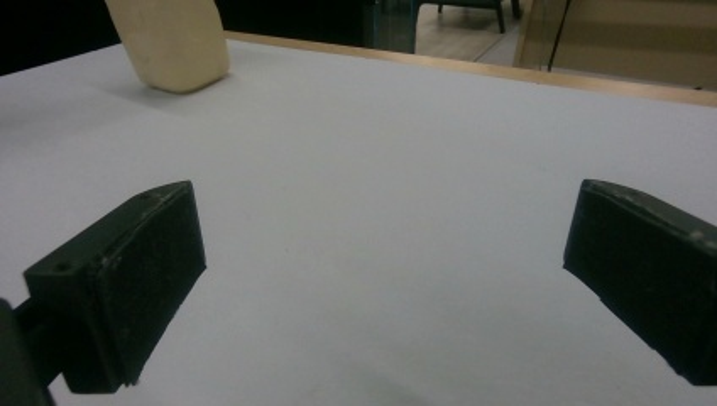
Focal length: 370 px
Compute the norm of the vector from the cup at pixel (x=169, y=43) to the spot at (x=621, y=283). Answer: Around 40.9 cm
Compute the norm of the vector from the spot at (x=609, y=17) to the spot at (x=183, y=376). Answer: Around 159.3 cm
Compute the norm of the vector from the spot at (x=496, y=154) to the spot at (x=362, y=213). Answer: Around 11.6 cm
